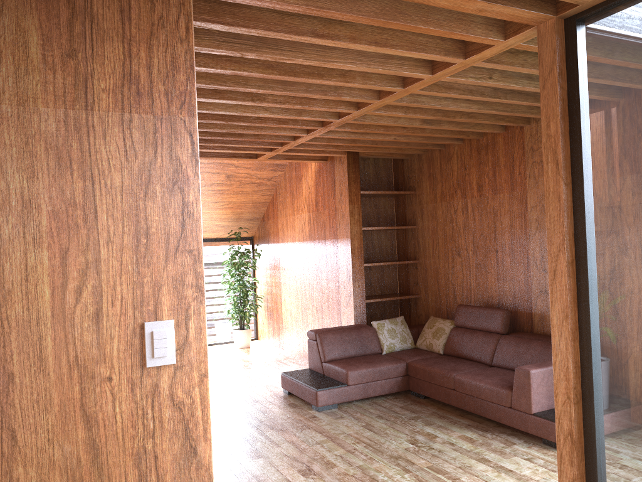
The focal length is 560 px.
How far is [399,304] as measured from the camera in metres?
6.47

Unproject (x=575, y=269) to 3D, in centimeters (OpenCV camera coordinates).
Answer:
(106, 11, 240)

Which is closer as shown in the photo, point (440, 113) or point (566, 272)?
point (566, 272)

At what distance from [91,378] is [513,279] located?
160 inches

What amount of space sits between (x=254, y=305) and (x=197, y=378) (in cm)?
635

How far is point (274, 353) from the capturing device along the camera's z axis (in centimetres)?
727

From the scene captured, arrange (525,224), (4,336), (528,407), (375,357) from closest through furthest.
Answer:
1. (4,336)
2. (528,407)
3. (525,224)
4. (375,357)

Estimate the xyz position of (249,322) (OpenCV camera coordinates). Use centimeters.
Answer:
(-121, 118, 835)

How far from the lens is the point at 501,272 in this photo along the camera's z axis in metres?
4.99

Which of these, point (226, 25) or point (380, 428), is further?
point (380, 428)

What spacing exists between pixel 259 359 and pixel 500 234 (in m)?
3.40

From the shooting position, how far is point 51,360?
145 cm

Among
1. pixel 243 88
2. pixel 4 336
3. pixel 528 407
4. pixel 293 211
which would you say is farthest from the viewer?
pixel 293 211

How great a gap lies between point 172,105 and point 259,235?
657 centimetres

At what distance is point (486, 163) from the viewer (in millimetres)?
5105

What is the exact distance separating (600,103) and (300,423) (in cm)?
311

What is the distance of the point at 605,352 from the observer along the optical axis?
2317 millimetres

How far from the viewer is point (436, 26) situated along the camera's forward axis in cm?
245

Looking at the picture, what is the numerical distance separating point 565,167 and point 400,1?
1.00m

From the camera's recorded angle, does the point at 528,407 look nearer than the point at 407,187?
Yes

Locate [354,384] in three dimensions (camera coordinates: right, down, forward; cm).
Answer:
(21, 119, 473)

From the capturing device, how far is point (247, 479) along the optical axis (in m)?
3.30

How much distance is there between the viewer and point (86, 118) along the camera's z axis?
150cm
